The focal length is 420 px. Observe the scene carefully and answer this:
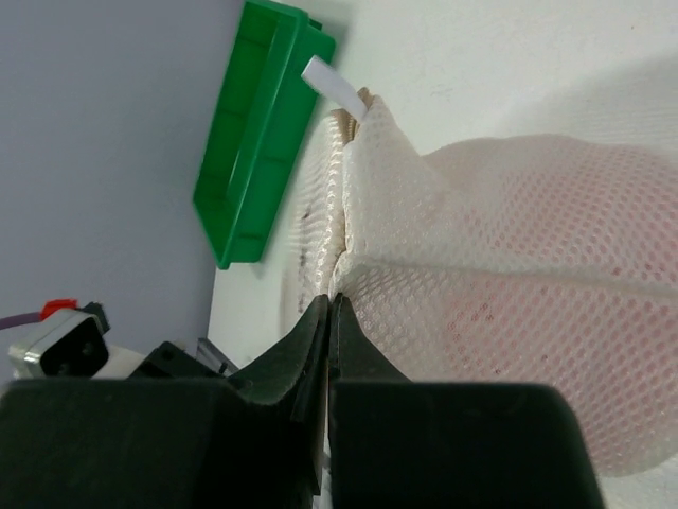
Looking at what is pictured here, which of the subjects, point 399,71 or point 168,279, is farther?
point 168,279

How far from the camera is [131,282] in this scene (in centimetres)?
78.8

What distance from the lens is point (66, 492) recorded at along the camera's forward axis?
29 millimetres

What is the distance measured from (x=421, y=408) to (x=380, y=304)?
12.4 centimetres

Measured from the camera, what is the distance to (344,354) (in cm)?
9.0

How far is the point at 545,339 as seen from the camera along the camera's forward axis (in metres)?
0.167

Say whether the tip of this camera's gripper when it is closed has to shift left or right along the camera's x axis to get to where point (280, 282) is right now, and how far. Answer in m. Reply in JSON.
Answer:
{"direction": "left", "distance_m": 0.091}

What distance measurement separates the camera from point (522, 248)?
16.8 centimetres

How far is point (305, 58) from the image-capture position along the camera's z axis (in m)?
0.515

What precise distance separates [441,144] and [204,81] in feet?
2.074

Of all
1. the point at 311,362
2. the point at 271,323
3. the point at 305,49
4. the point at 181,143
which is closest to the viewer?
the point at 311,362

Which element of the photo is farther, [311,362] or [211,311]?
[211,311]

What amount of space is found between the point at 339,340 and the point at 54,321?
0.230m

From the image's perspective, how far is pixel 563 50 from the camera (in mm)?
284

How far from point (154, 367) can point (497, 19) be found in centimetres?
36.3

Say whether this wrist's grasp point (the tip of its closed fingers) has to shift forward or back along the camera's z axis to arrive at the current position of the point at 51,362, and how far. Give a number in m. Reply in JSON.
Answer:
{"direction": "forward", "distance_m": 0.085}

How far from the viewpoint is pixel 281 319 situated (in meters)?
0.577

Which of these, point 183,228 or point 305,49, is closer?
point 305,49

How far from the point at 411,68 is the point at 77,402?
17.10 inches

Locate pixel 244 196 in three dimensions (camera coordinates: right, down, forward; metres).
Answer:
(-0.143, -0.077, 0.576)

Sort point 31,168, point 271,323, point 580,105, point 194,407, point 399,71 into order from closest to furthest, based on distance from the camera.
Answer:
1. point 194,407
2. point 580,105
3. point 399,71
4. point 271,323
5. point 31,168

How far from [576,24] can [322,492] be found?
0.323m

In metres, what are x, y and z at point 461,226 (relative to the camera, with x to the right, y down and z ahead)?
(0.045, -0.010, 0.165)

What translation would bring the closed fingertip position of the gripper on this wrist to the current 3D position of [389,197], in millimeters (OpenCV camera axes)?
(21, -39, 7)

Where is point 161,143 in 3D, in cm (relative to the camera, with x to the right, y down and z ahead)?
(-35.5, -20.7, 79.0)

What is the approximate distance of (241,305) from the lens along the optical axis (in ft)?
2.337

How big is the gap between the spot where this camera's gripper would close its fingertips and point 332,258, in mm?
18
